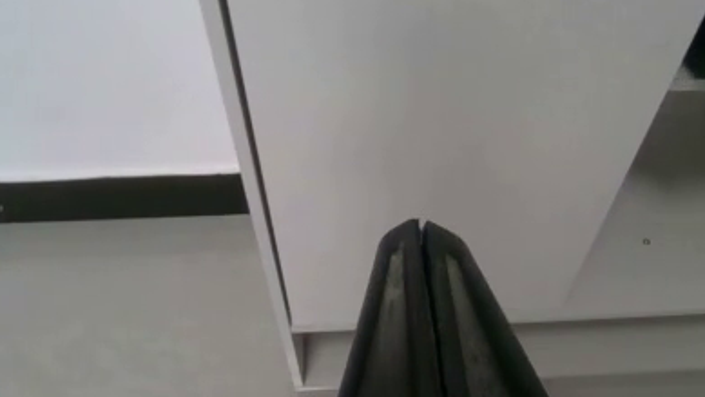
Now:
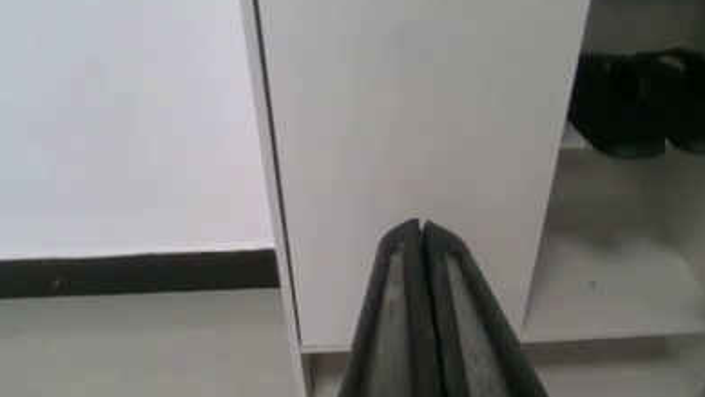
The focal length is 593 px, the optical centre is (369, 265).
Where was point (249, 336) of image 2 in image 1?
[231, 278]
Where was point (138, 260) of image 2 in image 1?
[96, 184]
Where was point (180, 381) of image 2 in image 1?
[152, 334]
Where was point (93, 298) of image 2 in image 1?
[47, 226]
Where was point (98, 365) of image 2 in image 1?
[57, 312]
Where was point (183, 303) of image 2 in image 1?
[154, 235]
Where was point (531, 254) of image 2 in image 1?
[589, 229]
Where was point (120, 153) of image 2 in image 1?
[56, 56]
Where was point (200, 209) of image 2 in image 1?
[165, 126]
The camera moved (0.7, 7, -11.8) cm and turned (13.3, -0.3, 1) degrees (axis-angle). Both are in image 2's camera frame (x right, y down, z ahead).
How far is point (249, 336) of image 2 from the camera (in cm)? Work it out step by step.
Match in image 1: (231, 278)
Lens distortion: small
Without the rotation = (231, 278) rotated by (-13.3, 0.3, -1) degrees = (231, 421)
Shift in y = 421 - 336 = 85 px
Pixels from centre = 421 - 265 = 156 px
Depth = (focal length * move down - pixels from centre * move ahead) / shift = (593 * 7 - 156 * (-11.8)) / 85 = (4151 - (-1840.8)) / 85 = 5991.8 / 85 = 70.5 cm
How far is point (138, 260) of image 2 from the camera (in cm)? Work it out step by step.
Match in image 1: (96, 184)
Lens distortion: small
Without the rotation = (96, 184) rotated by (-13.3, 0.3, -1) degrees = (101, 327)
Shift in y = 327 - 260 = 67 px
Pixels from centre = 327 - 265 = 62 px
Depth = (focal length * move down - pixels from centre * move ahead) / shift = (593 * 7 - 62 * (-11.8)) / 67 = (4151 - (-731.6)) / 67 = 4882.6 / 67 = 72.9 cm
